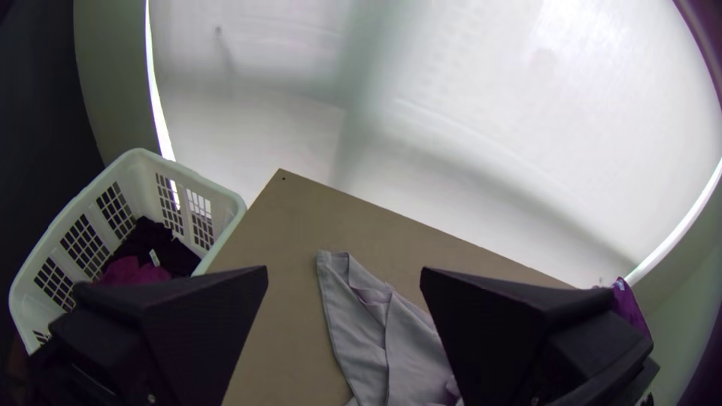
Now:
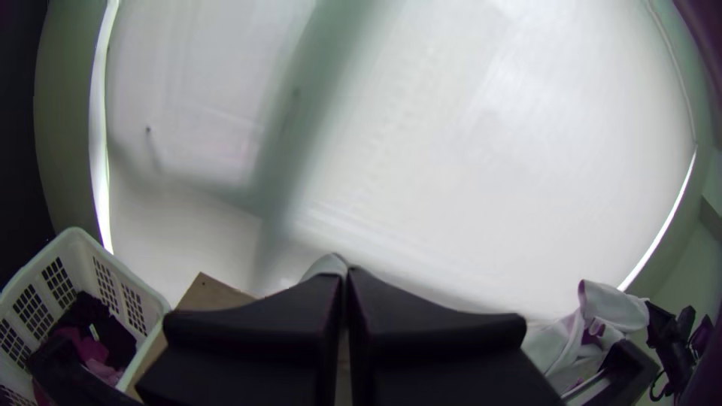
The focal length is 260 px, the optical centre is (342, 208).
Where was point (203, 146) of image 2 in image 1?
[283, 33]
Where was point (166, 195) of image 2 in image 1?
[240, 94]
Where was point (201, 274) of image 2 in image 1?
[280, 171]
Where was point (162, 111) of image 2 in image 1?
[233, 10]
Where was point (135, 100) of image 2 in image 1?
[201, 7]
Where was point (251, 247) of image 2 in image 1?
[335, 137]
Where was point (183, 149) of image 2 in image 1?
[259, 41]
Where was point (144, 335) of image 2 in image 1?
[212, 252]
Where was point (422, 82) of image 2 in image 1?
out of view
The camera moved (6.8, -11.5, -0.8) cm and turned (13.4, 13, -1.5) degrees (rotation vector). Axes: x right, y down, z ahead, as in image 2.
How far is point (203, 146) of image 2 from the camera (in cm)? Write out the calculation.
In image 1: (283, 33)
Lens distortion: too large to triangulate
Depth by eye ≈ 43.4 cm
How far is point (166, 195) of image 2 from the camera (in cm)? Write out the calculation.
In image 1: (240, 94)
Lens distortion: too large to triangulate
Depth by eye ≈ 49.3 cm
